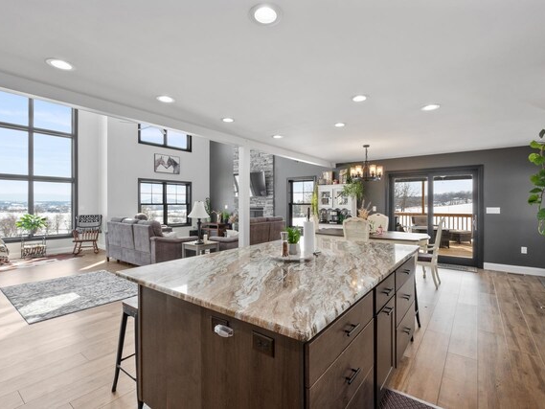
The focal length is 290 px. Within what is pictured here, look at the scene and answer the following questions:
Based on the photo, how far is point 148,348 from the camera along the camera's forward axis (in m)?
1.65

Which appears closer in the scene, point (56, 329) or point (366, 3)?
point (366, 3)

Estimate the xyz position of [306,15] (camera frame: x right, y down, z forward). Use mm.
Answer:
(196, -1092, 1647)

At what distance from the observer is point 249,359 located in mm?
1147

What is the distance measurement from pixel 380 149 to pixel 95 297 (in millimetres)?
5404

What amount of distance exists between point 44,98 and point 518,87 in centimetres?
438

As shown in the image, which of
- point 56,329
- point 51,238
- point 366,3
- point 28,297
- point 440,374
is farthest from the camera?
point 51,238

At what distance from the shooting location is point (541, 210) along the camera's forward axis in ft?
9.35

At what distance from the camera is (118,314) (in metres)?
3.39

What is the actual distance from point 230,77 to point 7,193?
24.6ft

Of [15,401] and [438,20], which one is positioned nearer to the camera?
[438,20]

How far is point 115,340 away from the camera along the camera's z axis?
9.06 ft

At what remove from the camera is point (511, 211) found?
5232 mm

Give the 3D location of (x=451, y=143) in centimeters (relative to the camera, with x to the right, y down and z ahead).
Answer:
(317, -108, 495)

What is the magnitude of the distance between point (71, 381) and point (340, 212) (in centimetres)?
572

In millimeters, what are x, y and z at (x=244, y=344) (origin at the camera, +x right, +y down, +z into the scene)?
(-111, 568, 1163)

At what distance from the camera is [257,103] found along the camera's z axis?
314 centimetres

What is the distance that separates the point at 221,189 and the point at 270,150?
5383 millimetres

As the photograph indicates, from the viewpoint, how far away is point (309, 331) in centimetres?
95

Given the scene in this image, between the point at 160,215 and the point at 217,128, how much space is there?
19.8ft

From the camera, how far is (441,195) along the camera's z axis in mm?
6016

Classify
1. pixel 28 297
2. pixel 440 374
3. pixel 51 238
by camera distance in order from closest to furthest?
1. pixel 440 374
2. pixel 28 297
3. pixel 51 238

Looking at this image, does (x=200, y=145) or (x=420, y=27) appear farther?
(x=200, y=145)
